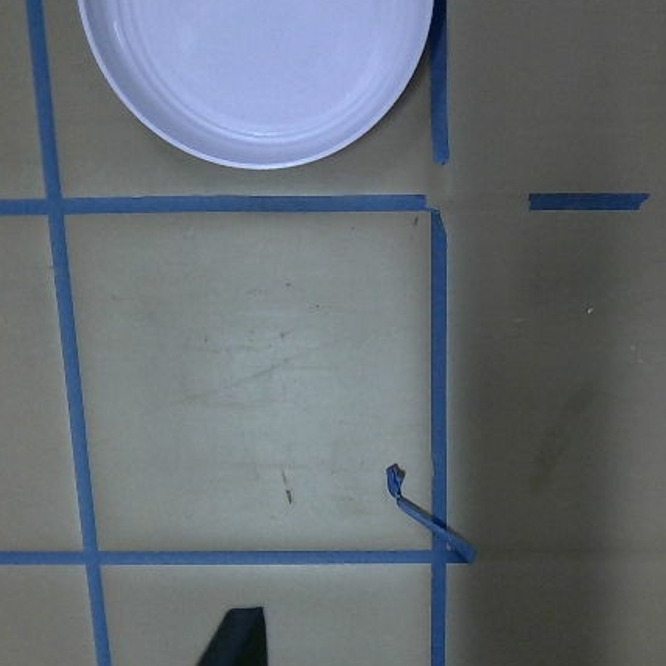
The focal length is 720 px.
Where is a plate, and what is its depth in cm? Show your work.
Pixel: (252, 72)
Opposite edges: (105, 73), (411, 73)
Size in the image = 411 - 105 = 306 px
Actual size ≈ 17.5 cm
Distance from the camera = focal length · actual size / size in the image = 720 · 17.5 / 306 = 41.2 cm
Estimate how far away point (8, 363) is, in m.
0.47
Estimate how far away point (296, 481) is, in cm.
48.8
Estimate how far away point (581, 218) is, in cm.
45.0
